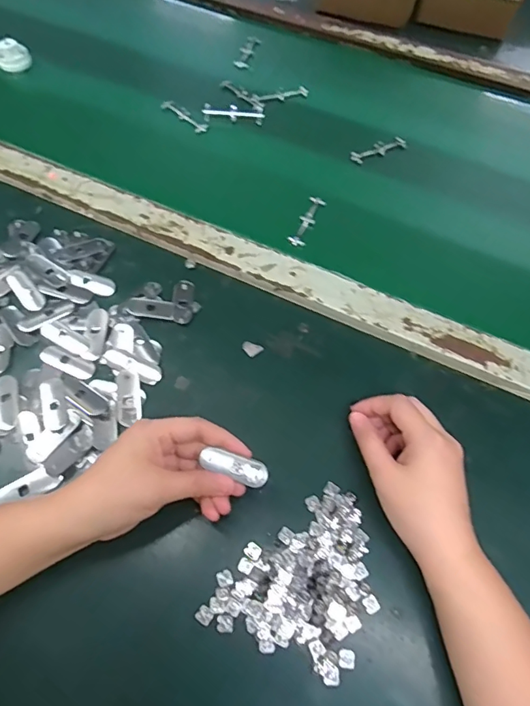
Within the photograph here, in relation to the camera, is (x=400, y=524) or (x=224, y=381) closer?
(x=400, y=524)

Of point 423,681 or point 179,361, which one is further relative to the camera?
point 179,361

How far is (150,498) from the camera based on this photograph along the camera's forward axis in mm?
322

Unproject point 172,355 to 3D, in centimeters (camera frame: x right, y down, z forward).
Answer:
(-8.2, 0.3, 42.4)

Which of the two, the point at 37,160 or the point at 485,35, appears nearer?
the point at 37,160

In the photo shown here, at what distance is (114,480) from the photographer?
31.6cm

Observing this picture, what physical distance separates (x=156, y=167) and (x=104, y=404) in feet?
1.16

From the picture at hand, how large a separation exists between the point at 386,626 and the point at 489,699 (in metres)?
0.07

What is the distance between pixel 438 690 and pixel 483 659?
37mm

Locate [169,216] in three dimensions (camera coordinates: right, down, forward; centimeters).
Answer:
(-10.0, -14.4, 50.0)

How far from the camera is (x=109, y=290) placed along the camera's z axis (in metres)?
0.46

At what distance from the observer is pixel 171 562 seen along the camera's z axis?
345 millimetres

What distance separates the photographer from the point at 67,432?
38.3cm

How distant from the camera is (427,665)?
316 mm

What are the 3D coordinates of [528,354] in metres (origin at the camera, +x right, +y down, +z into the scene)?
(0.237, 0.001, 0.429)

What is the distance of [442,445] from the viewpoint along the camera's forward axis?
0.33 metres

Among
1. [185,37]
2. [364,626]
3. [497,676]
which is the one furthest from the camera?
[185,37]

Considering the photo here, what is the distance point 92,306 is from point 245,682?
328mm

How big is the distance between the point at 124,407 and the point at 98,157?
0.39m

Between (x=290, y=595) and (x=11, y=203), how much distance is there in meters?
0.47

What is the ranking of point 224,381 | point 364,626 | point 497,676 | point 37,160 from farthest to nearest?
point 37,160
point 224,381
point 364,626
point 497,676

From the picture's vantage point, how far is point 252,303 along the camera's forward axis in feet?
1.50

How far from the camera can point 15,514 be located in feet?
1.02
